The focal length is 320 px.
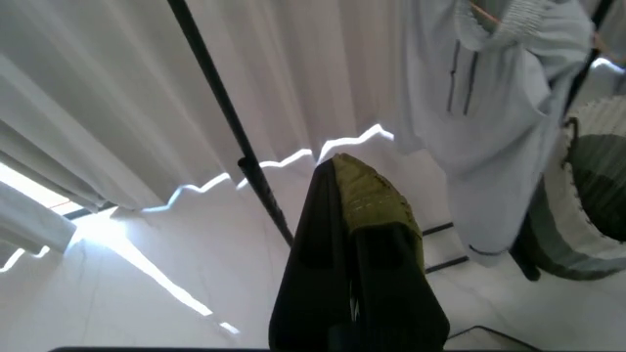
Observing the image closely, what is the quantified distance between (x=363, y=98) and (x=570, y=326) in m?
1.114

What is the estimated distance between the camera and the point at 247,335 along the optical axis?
3.818 ft

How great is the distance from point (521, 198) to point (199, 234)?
50.59 inches

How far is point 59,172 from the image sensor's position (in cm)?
137.8

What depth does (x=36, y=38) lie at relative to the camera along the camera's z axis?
3.214 feet

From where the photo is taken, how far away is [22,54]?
99.6 cm

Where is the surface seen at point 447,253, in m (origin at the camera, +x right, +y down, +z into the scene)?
(0.516, 0.287, 1.190)

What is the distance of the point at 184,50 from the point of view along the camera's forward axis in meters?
1.106

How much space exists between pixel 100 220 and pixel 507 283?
6.079 ft

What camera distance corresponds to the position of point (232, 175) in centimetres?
155.6

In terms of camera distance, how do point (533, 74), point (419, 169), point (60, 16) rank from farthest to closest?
1. point (419, 169)
2. point (60, 16)
3. point (533, 74)

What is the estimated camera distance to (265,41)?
1163mm

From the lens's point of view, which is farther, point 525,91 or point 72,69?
point 72,69

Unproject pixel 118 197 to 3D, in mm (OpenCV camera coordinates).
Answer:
(-936, 96, 1545)

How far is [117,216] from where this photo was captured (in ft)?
5.339

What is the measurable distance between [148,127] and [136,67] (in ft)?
0.884

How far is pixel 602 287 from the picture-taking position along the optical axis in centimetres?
102.7

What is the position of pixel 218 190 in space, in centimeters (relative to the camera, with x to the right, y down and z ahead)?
(-46.1, 6.4, 160.4)

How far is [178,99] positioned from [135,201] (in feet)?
2.156

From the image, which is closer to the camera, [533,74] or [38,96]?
[533,74]

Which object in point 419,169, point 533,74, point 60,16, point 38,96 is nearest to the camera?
point 533,74

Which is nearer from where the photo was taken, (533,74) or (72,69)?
(533,74)

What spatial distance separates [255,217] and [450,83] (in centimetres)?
108.3
